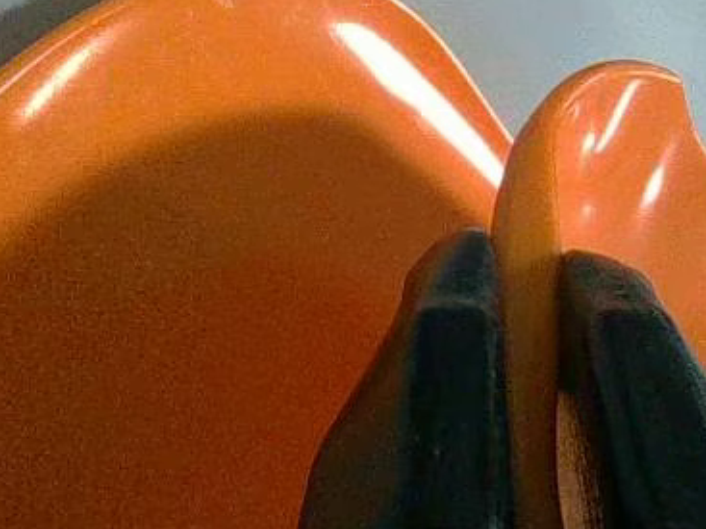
Prompt: In terms of depth, which comes first from the camera: the spot at (597, 397) or the spot at (77, 293)?
Response: the spot at (597, 397)

Prompt: What depth would a depth sensor at the camera report for the spot at (681, 193)? A rough figure will do.
Response: around 17 centimetres

Prompt: depth of the spot at (72, 208)
A rough figure will do.
Response: around 12 centimetres

Prompt: Depth reading at the spot at (79, 329)? A rough figure will do.
Response: around 12 centimetres

Prompt: How far away from the viewer does the spot at (25, 370) sit? A rough figure will do.
Response: around 11 centimetres

